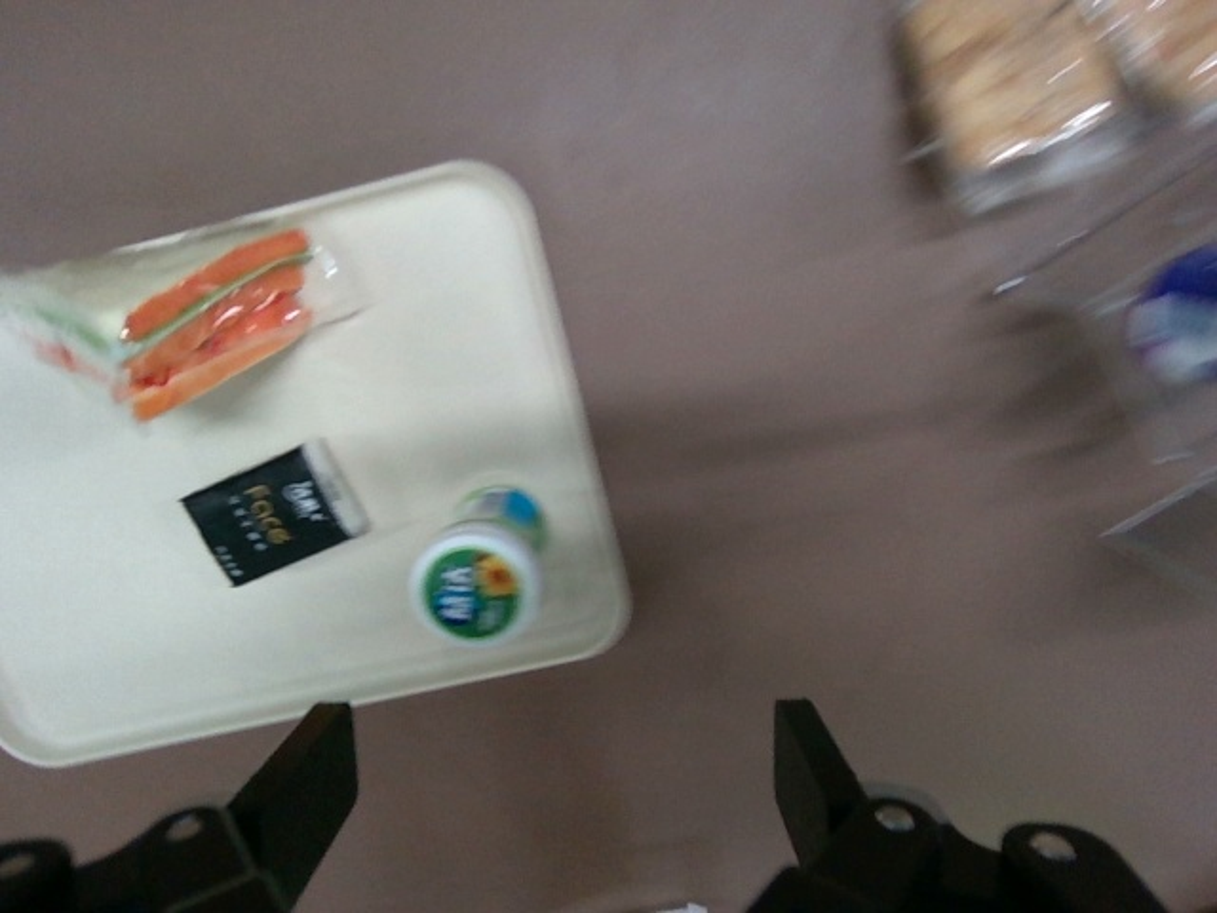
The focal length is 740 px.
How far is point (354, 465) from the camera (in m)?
0.387
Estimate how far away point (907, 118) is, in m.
0.345
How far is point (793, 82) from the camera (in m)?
0.342
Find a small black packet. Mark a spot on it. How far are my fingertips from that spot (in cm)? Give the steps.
Where the fingertips would meet: pixel (571, 709), depth ~ 15.5 cm
Small black packet: pixel (289, 508), depth ~ 36.4 cm
Forward = object depth - fingertip depth = 36.4 - 15.5 = 20.9 cm
Right of the fingertips ~ -15.3 cm
Down from the fingertips ~ -2.8 cm
Straight-line distance = sqrt(forward**2 + right**2 + down**2) = sqrt(20.9**2 + (-15.3)**2 + (-2.8)**2) = 26.1 cm
